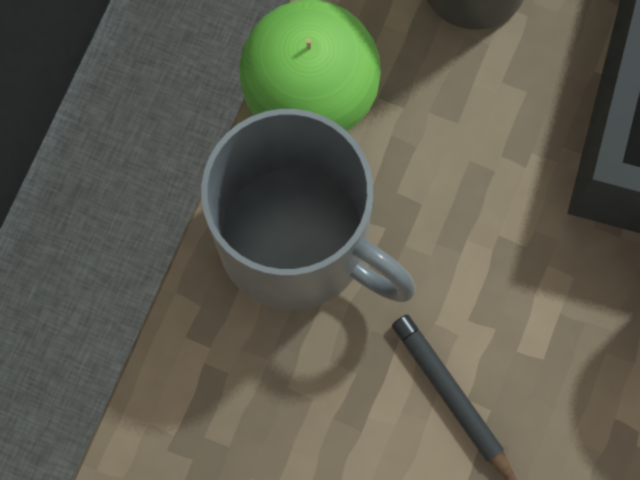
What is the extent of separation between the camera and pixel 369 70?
71.9 cm

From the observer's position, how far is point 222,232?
2.470 feet

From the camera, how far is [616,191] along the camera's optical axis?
69.5cm

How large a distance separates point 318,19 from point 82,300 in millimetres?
874

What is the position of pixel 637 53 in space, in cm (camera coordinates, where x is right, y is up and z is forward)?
(17.1, 10.0, 70.2)

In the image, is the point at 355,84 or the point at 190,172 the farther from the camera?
the point at 190,172

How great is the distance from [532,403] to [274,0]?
0.964 metres

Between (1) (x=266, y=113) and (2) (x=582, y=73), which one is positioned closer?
(1) (x=266, y=113)

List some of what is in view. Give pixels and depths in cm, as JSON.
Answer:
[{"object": "mug", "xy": [295, 212], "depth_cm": 75.6}]

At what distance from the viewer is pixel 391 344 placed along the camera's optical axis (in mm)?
743

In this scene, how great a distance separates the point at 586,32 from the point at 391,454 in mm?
278

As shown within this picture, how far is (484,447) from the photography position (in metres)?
0.719

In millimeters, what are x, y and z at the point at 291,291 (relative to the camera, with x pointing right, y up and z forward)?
(-15, -27, 691)

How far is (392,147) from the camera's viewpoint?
76.9 cm

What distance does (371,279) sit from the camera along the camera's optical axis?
0.722m

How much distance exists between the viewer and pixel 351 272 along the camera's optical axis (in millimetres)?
722

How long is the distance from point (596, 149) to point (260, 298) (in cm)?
20.2

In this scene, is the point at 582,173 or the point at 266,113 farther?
the point at 582,173
